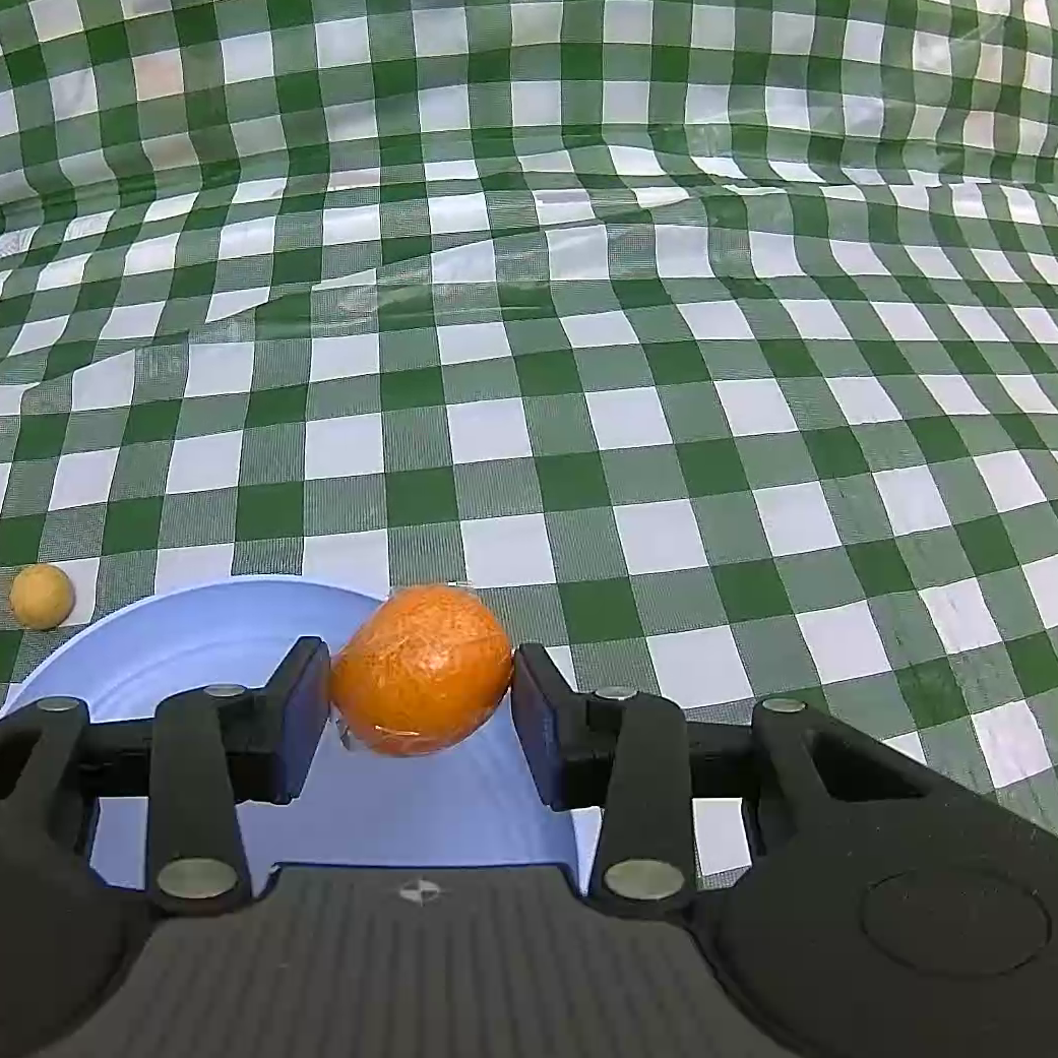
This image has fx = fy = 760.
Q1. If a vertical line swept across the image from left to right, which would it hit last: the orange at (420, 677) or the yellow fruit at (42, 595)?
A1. the orange

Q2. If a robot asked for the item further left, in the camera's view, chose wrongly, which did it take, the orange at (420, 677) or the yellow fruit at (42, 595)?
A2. the orange

